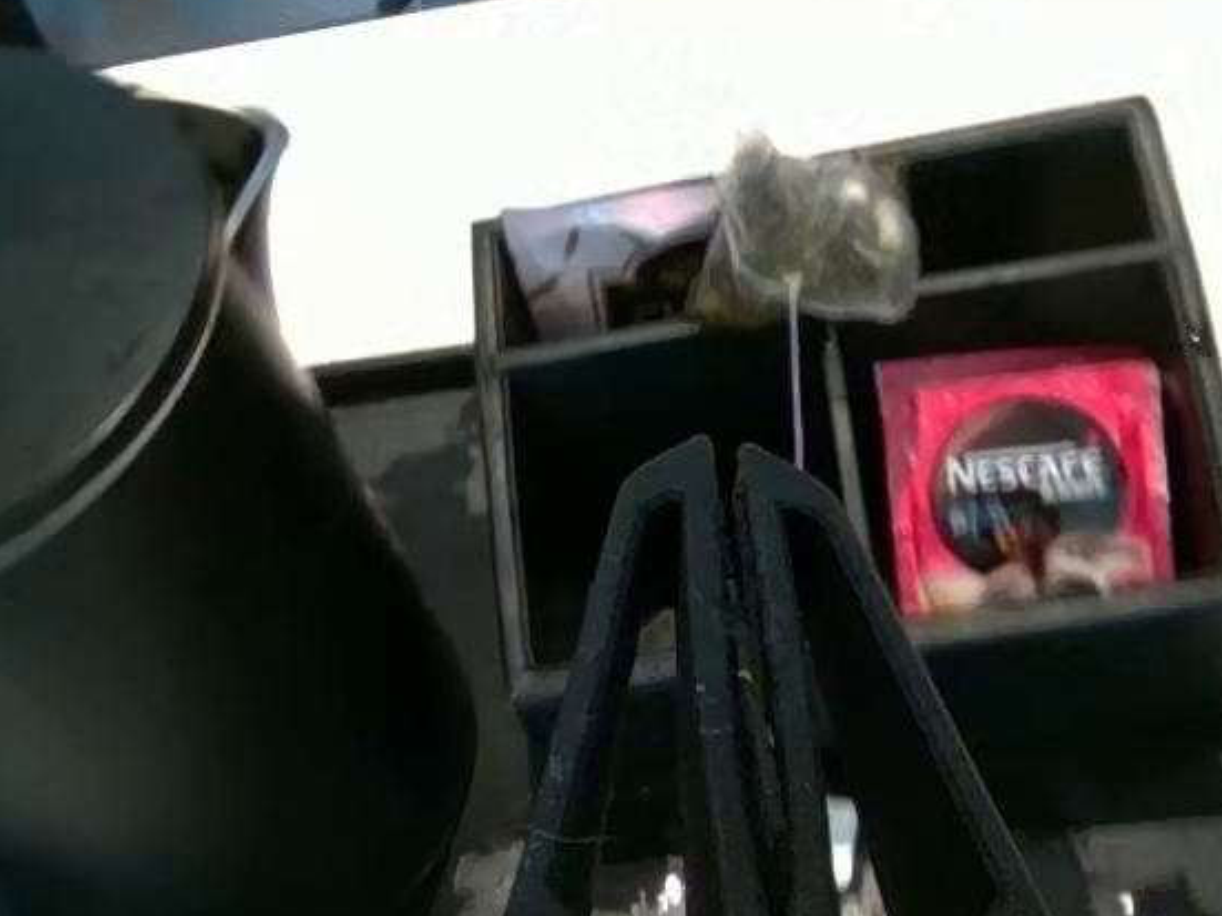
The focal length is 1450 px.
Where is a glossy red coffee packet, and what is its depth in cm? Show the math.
Pixel: (1027, 466)
Edges: (889, 490), (1165, 462)
Apparent span = sqrt((1165 - 889)^2 + (490 - 462)^2) = 277 px
Physical span ≈ 6.4 cm
Depth = focal length * physical span / apparent span = 1450 * 6.4 / 277 = 33.5 cm
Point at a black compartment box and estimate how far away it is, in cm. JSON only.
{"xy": [1087, 688], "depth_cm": 33.2}
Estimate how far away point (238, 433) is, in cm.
24.8
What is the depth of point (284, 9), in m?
1.79
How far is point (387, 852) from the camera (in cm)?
34.9
